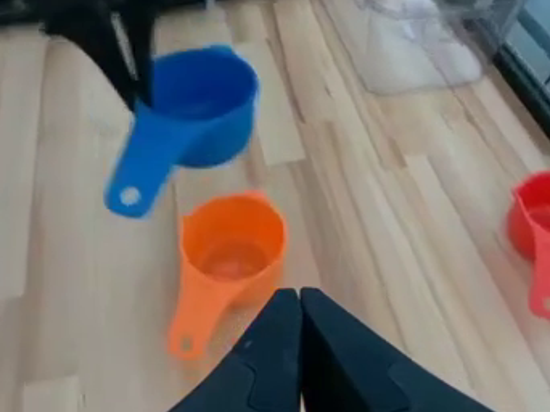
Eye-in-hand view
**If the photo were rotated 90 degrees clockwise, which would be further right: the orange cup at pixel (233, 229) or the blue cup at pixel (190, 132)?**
the blue cup

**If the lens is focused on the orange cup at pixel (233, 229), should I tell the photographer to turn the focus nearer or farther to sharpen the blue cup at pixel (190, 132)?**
nearer

